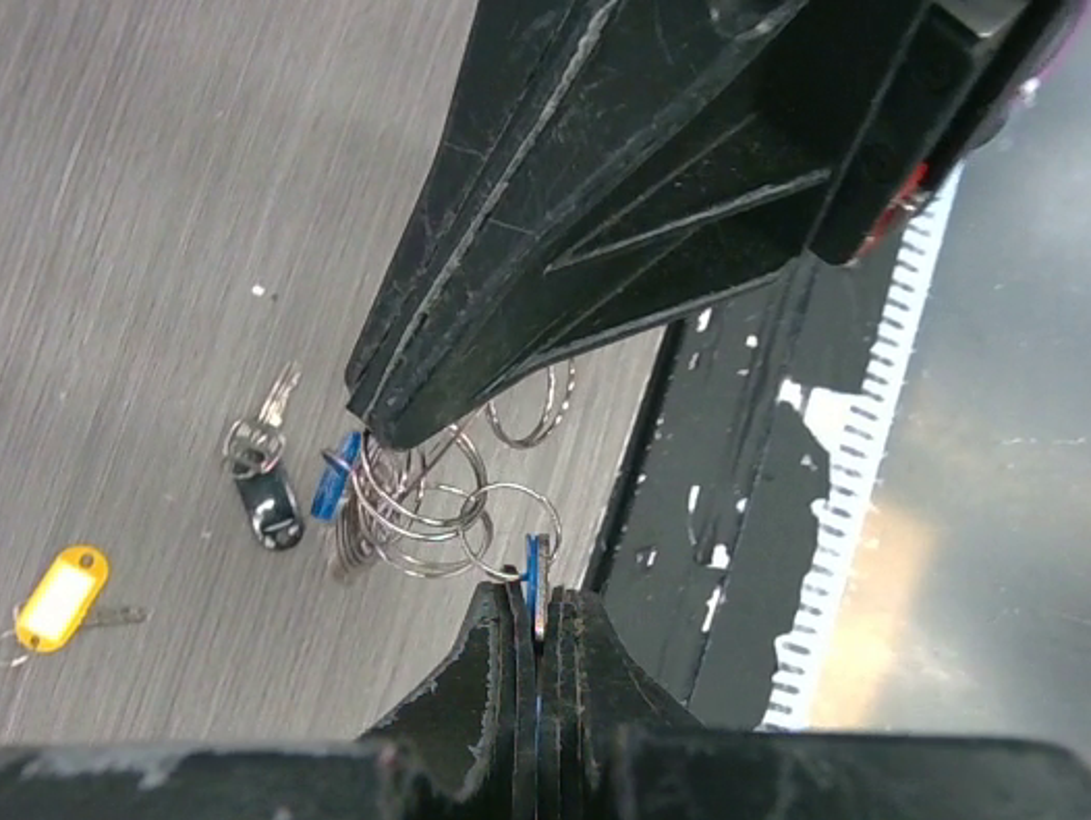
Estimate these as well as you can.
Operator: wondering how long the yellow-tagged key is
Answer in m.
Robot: Around 0.051 m.
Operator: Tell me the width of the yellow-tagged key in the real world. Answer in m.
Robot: Around 0.022 m.
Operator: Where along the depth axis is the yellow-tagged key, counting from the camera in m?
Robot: Around 0.347 m.
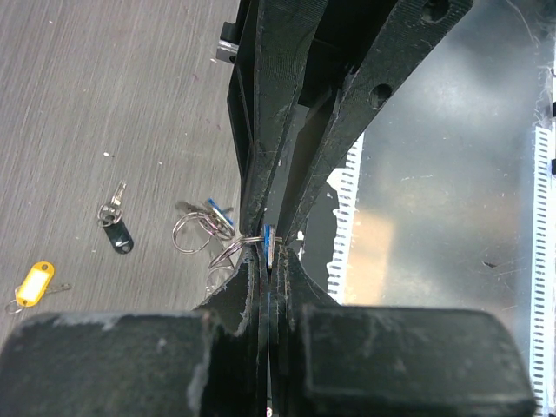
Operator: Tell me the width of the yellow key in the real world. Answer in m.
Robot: Around 0.023 m.
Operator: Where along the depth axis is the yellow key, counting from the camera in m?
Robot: Around 0.356 m.
